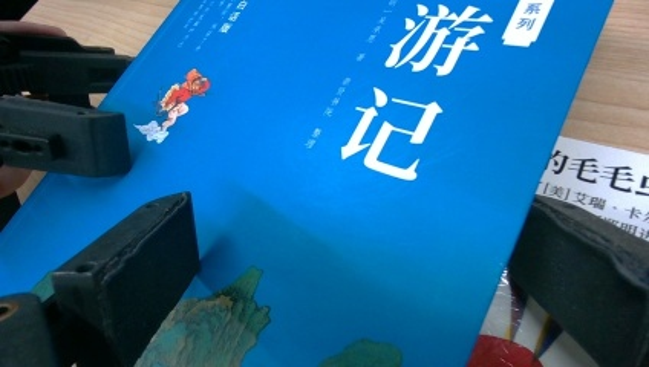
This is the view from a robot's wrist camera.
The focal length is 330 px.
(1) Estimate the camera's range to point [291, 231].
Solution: 3.1 inches
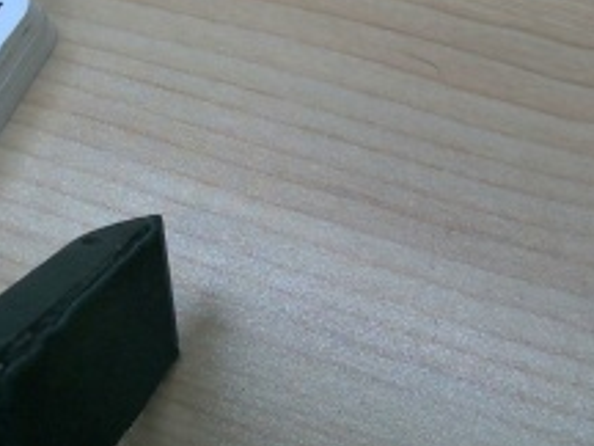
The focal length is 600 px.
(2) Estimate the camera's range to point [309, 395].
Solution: 3.8 inches
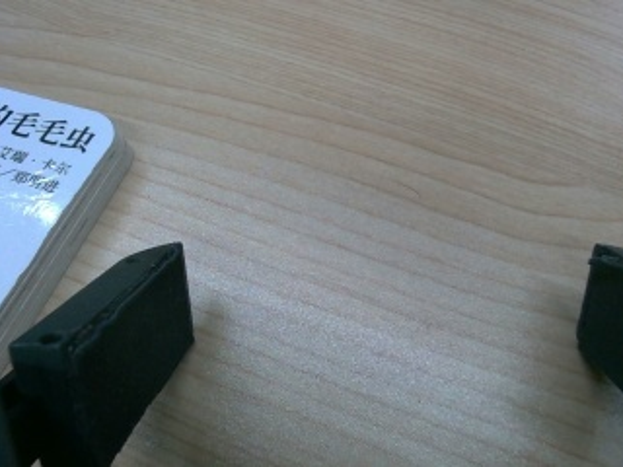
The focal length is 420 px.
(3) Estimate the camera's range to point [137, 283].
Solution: 2.8 inches
